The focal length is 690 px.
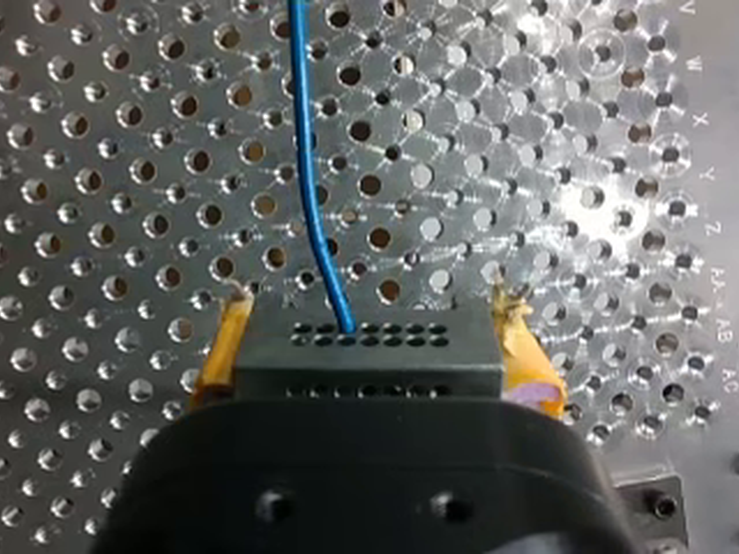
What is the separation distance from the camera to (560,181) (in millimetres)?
268

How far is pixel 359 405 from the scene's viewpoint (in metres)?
0.089

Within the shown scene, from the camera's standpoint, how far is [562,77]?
10.37 inches

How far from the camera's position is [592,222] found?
0.269 metres

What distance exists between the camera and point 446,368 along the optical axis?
10.8 cm

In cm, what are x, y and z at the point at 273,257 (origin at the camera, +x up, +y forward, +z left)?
(0.8, 27.3, 3.8)

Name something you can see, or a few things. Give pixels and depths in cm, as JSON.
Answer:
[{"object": "connector", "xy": [366, 347], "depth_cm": 11.3}]

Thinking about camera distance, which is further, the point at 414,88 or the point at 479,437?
the point at 414,88

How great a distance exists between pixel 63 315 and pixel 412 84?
0.530 ft

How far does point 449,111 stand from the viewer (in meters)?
0.263

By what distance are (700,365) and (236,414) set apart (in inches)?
9.67

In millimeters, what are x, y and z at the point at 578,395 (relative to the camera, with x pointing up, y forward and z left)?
(-48, 278, -84)

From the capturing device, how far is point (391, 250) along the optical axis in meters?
0.270

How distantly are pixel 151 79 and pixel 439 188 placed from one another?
0.115 m

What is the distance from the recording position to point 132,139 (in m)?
0.262

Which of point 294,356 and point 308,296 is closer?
point 294,356

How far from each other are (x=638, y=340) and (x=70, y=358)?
0.740 feet

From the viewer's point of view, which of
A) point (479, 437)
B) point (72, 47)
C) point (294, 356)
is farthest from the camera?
point (72, 47)
